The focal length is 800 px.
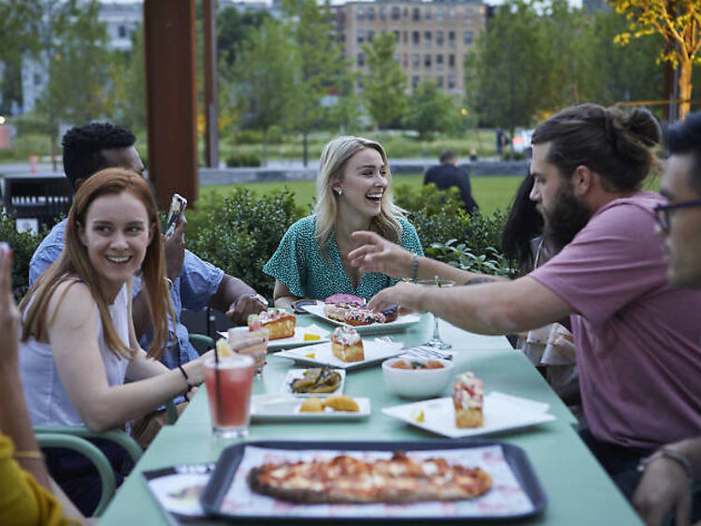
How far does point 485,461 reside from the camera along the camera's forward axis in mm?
1644

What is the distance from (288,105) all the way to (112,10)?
11.1 metres

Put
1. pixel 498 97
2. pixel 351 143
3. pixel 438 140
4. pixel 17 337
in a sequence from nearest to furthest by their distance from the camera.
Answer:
pixel 17 337, pixel 351 143, pixel 498 97, pixel 438 140

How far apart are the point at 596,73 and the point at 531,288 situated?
57.3ft

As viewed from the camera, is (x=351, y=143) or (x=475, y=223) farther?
(x=475, y=223)

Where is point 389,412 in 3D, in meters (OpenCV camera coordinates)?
(0.10, 0.37, 1.99)

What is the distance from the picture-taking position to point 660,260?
214 cm

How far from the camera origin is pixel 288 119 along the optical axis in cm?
2839

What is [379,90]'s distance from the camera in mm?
31531

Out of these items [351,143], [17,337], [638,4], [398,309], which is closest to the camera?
[17,337]

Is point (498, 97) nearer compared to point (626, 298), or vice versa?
point (626, 298)

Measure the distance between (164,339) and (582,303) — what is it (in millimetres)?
1406

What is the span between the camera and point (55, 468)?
2.31 m

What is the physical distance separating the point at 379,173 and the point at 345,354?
175 centimetres

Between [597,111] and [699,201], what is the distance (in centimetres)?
80

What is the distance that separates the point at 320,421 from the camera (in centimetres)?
201

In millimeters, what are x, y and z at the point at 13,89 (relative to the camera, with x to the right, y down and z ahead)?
(-6333, -3259, 15109)

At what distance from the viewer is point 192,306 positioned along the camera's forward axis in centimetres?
381

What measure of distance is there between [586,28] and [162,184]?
1729 centimetres

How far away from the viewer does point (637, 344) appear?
2.17 m

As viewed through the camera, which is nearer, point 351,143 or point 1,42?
point 351,143

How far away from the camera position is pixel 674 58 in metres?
7.76

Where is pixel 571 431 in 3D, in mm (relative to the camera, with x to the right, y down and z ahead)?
(527, 400, 1916)
